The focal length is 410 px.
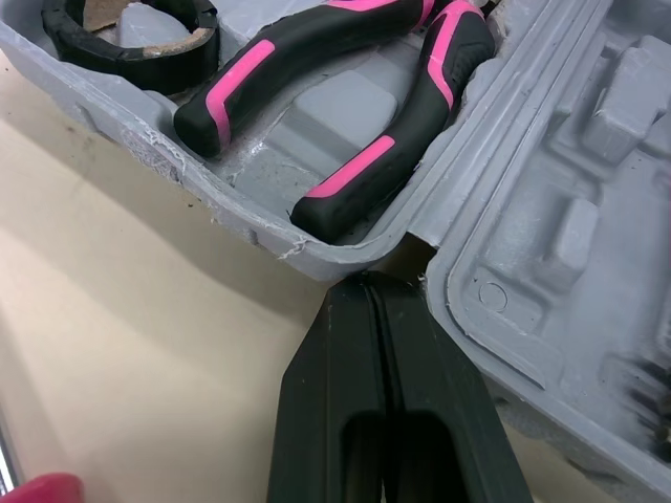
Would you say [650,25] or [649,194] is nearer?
[649,194]

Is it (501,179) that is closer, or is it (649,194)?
(501,179)

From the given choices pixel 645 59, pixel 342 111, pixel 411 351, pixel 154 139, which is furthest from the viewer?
pixel 645 59

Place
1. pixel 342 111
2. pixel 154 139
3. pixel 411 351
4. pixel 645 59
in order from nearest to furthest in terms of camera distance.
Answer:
pixel 411 351 < pixel 154 139 < pixel 342 111 < pixel 645 59

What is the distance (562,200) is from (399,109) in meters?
0.053

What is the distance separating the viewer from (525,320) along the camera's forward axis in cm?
9.9

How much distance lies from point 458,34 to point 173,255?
0.102 metres

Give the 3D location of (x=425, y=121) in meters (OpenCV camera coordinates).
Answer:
(0.023, -0.033, 0.104)

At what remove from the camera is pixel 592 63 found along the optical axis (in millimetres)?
132

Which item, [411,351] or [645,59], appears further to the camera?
[645,59]

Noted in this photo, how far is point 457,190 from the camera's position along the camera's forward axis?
0.299ft

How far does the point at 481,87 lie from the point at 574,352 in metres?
0.074

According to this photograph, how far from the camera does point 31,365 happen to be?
8.6 cm

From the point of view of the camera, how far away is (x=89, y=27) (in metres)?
0.111

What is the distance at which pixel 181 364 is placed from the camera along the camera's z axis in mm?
91

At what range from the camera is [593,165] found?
124 mm

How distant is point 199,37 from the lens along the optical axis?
0.104 metres

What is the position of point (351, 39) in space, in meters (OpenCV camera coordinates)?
(0.005, -0.060, 0.115)

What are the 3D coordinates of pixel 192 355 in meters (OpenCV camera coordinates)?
(-0.031, 0.023, 0.092)

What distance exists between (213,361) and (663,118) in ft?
0.547

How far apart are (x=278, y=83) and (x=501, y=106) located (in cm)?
5.9

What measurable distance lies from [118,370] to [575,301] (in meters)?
0.111

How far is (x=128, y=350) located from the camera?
0.297 ft
